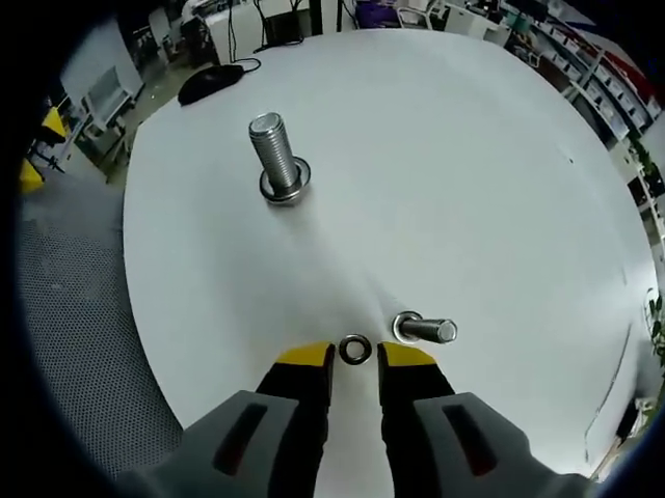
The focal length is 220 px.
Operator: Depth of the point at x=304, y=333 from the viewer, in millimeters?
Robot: 124 mm or so.
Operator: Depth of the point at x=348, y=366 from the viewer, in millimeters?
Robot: 118 mm or so.
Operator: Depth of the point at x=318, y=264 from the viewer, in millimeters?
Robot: 138 mm or so.
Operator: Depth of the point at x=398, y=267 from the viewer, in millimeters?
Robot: 137 mm or so.
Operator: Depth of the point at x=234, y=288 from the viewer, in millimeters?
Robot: 132 mm or so.
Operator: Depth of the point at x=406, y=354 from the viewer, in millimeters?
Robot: 89 mm or so.
